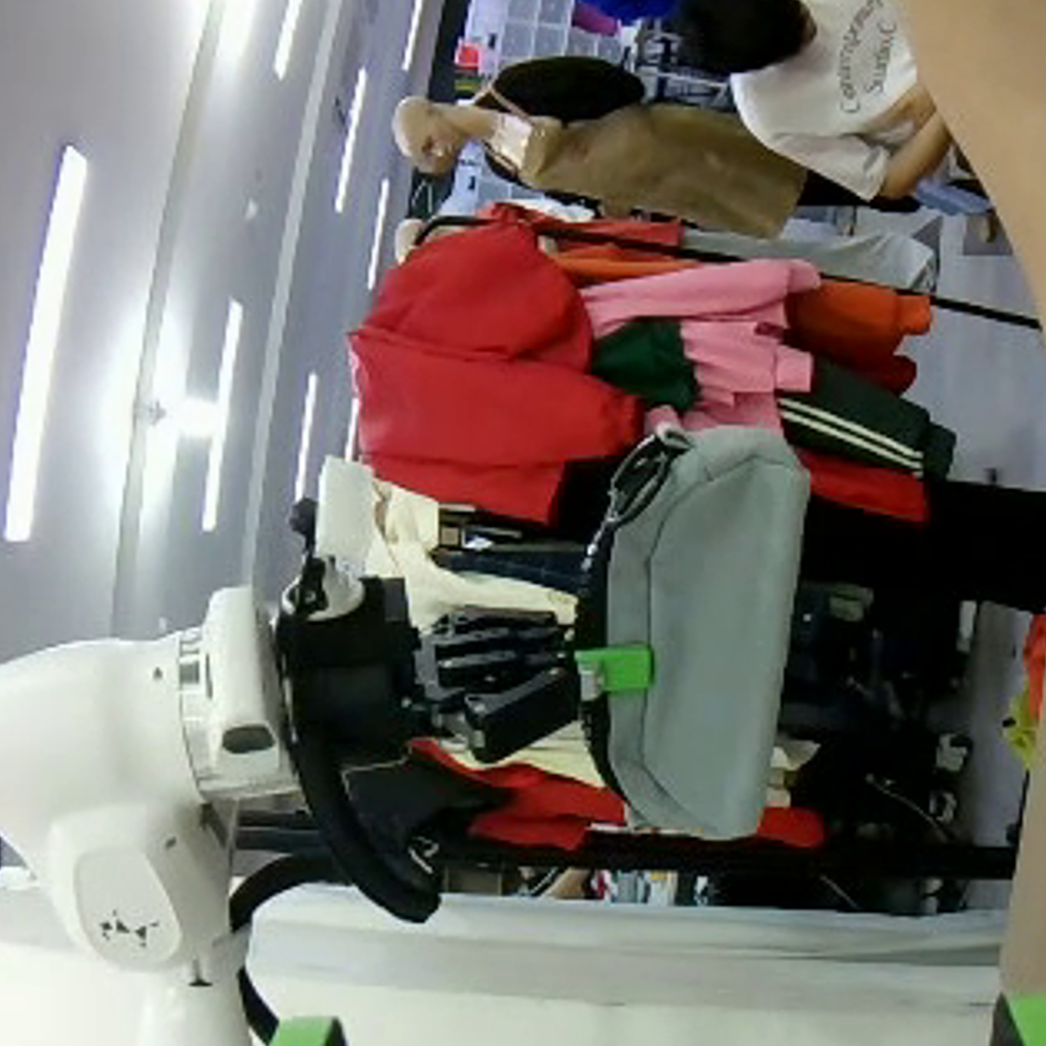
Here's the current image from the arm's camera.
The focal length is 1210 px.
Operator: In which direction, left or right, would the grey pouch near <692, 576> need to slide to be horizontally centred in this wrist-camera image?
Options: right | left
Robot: left
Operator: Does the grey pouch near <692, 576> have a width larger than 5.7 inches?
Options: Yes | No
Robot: No
